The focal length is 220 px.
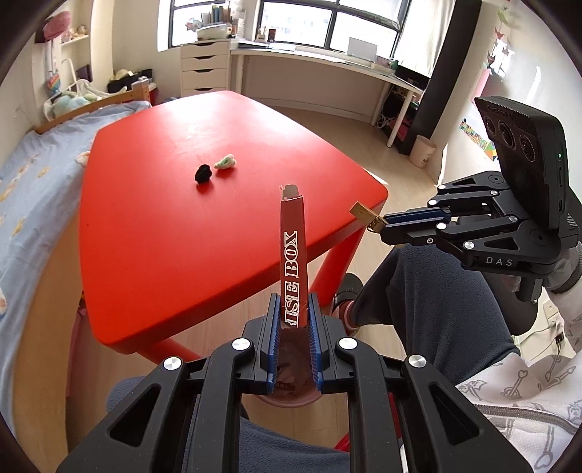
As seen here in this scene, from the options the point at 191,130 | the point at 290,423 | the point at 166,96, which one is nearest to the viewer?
the point at 191,130

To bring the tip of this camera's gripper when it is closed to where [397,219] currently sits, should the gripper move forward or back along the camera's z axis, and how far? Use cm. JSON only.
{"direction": "forward", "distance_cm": 3.0}

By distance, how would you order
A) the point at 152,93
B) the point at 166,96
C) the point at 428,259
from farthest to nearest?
1. the point at 166,96
2. the point at 152,93
3. the point at 428,259

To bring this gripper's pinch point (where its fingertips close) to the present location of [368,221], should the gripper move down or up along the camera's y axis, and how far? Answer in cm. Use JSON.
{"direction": "up", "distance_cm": 5.4}

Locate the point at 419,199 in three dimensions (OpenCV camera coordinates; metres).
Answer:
(0.812, -0.301, 1.262)

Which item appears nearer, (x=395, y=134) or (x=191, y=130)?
(x=191, y=130)

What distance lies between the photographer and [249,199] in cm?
31.5

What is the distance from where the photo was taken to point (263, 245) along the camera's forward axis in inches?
10.62

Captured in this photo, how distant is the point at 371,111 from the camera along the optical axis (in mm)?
1842

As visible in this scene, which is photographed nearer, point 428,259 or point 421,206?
point 428,259

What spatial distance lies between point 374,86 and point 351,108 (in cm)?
33.9

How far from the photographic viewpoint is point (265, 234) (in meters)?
0.280

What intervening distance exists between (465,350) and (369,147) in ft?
5.605

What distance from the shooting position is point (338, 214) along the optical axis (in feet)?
1.058

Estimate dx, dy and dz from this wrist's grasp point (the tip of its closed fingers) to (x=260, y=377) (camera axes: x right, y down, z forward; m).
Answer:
(-0.011, 0.009, -0.065)

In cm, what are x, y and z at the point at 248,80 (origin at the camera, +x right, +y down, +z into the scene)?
(-40.7, -148.0, 156.5)

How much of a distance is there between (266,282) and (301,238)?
15.7 centimetres

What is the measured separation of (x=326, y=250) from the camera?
32.3cm

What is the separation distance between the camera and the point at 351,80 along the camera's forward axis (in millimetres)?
1593

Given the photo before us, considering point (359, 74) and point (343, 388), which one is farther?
point (359, 74)

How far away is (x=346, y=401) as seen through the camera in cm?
54.9

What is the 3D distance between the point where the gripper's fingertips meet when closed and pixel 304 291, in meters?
0.024

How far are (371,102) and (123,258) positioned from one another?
2.310m

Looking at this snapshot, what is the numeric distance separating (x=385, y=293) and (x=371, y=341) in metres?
0.406

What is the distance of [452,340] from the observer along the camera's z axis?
0.212 m

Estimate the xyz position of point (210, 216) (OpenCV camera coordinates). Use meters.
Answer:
(-0.113, -0.040, 0.286)

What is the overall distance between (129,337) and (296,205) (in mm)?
216
